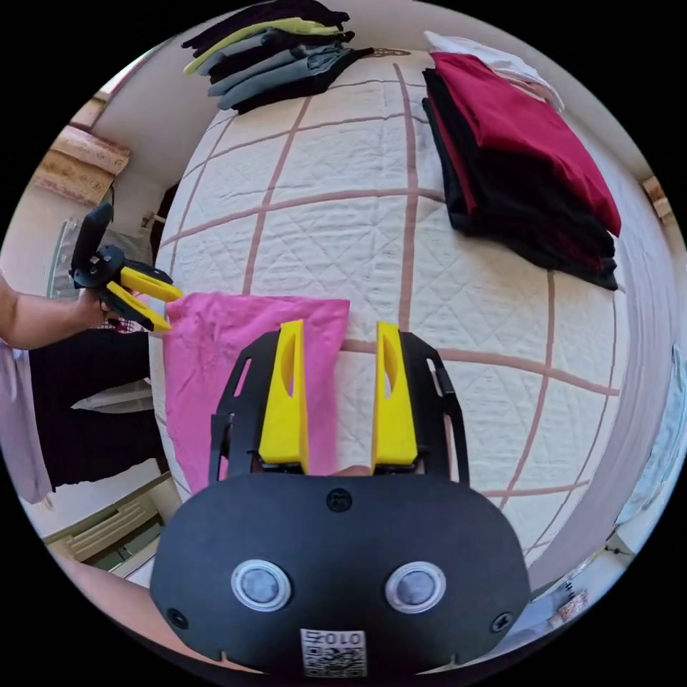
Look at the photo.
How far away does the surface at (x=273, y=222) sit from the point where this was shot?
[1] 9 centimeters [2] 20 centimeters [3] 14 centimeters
2
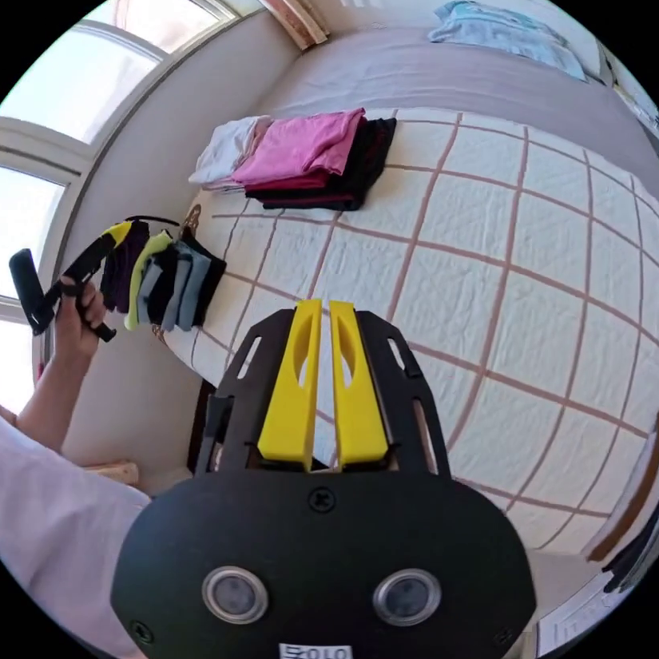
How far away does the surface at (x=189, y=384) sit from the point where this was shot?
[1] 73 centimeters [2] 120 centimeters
2
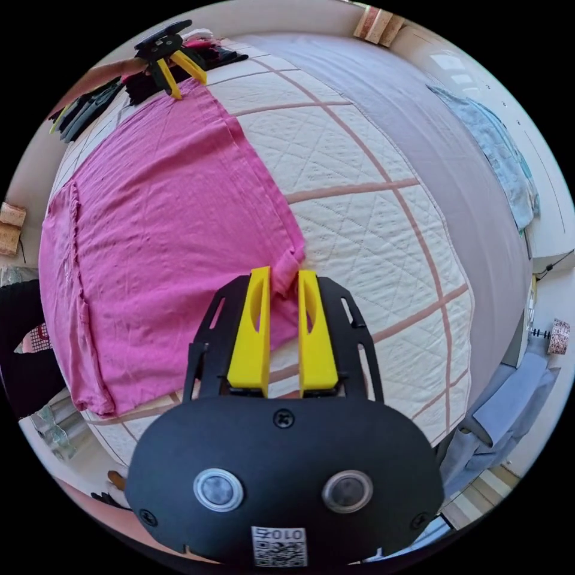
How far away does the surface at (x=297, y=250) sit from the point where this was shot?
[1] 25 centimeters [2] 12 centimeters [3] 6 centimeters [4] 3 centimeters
2
